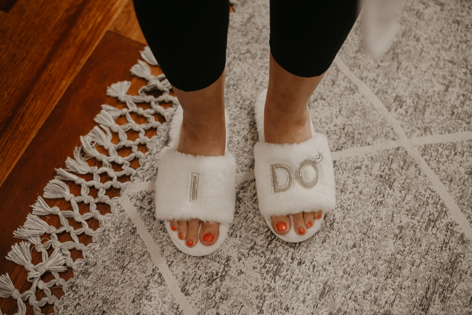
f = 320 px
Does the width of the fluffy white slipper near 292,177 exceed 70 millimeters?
Yes
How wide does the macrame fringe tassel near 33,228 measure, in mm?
About 43 millimeters across.
